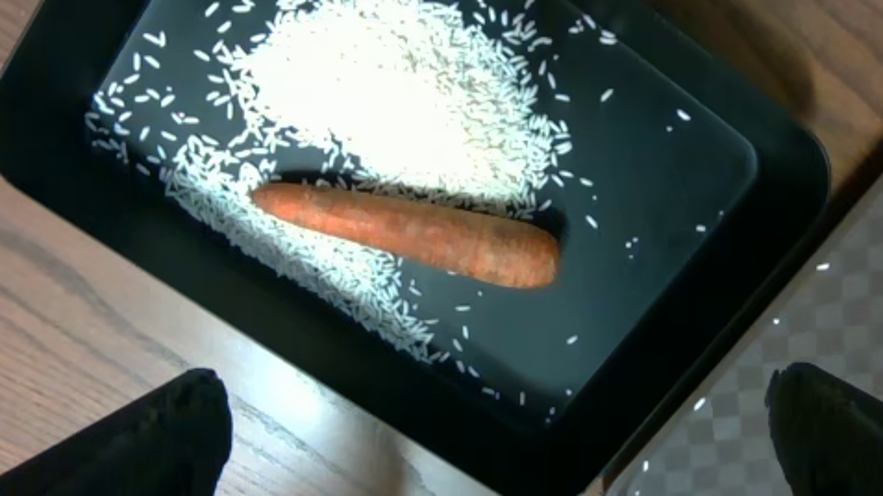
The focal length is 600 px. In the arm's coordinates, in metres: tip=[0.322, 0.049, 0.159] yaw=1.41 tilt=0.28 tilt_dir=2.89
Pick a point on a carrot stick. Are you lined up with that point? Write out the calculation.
Carrot stick: at (497, 250)
Where the gripper would land: (482, 196)
Error right in the image ≈ 0.006 m
Error up in the image ≈ -0.018 m
Image right, in the arm's axes = (cos(yaw), sin(yaw)) = (cos(1.41), sin(1.41)) = (0.160, 0.987)
Image up, in the arm's axes = (-sin(yaw), cos(yaw)) = (-0.987, 0.160)
Move = error right × image right + error up × image up = 0.006 × (0.160, 0.987) + (-0.018) × (-0.987, 0.160) = (0.019, 0.003) m
New position = tip + move = (0.322, 0.049) + (0.019, 0.003) = (0.341, 0.052) m
Length of the move = √(0.019² + 0.003²) = 0.019 m
Lined up (within 0.02 m)? 0.019 < 0.02, so yes
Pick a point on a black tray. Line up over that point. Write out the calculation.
Black tray: at (658, 302)
Where the gripper would land: (482, 196)
Error right in the image ≈ 0.079 m
Error up in the image ≈ -0.048 m
Image right, in the arm's axes = (cos(yaw), sin(yaw)) = (cos(1.41), sin(1.41)) = (0.160, 0.987)
Image up, in the arm's axes = (-sin(yaw), cos(yaw)) = (-0.987, 0.160)
Move = error right × image right + error up × image up = 0.079 × (0.160, 0.987) + (-0.048) × (-0.987, 0.160) = (0.060, 0.070) m
New position = tip + move = (0.322, 0.049) + (0.060, 0.070) = (0.382, 0.119) m
Length of the move = √(0.060² + 0.070²) = 0.092 m
Lined up already (within 0.02 m)? 0.092 ≥ 0.02, so no
